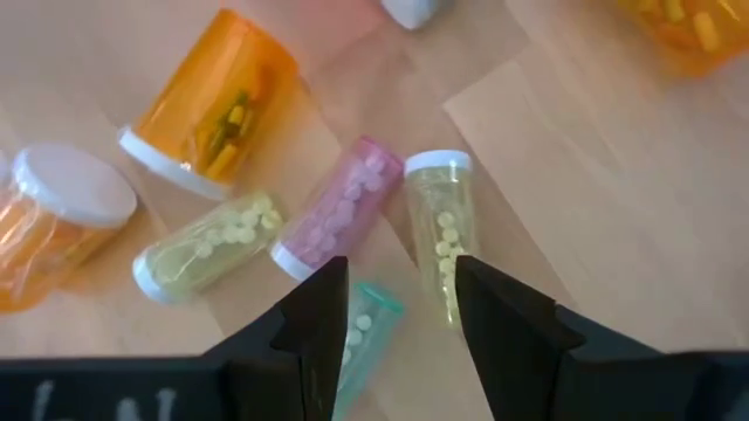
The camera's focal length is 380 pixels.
### A mislabeled point sits on the orange bottle @ (191, 140) although it was supposed to mark the small pink bottle @ (321, 235). Is the mistake an offset to the right or left?
left

### In a coordinate system for this image where y increases upward, would the orange bottle @ (191, 140) get a lower y value than the small pink bottle @ (321, 235)?
no

### For the white cap @ (63, 177) to come late in a sideways sweep across the picture, which side should the sweep start on, left or right?
right

### Working leftmost-first in the camera view, which should be grasped before the other, the small pink bottle @ (321, 235) or the white cap @ (63, 177)?
the white cap

